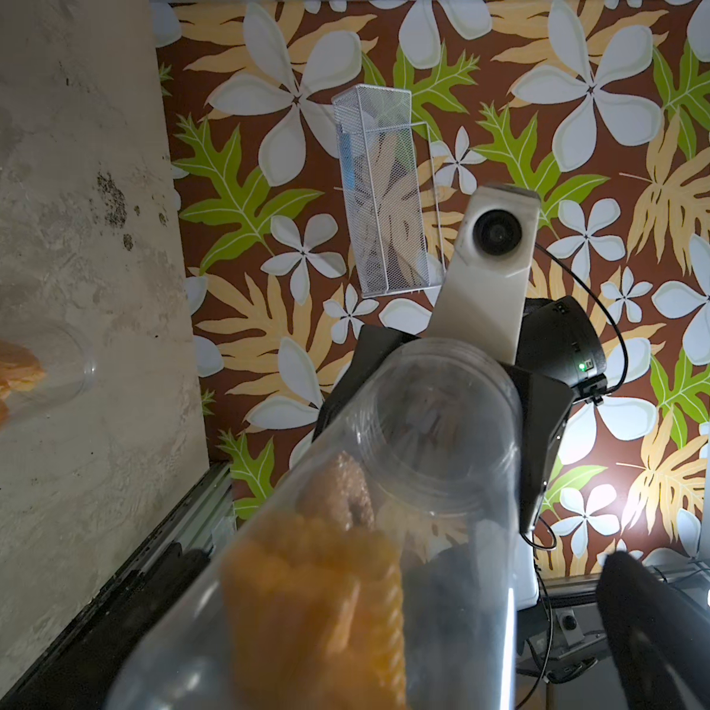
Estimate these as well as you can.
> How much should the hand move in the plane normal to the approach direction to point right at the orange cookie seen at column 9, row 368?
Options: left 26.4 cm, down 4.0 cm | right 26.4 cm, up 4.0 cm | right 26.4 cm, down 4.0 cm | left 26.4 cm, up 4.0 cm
left 26.4 cm, down 4.0 cm
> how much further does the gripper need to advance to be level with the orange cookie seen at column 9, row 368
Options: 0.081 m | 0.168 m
0.168 m
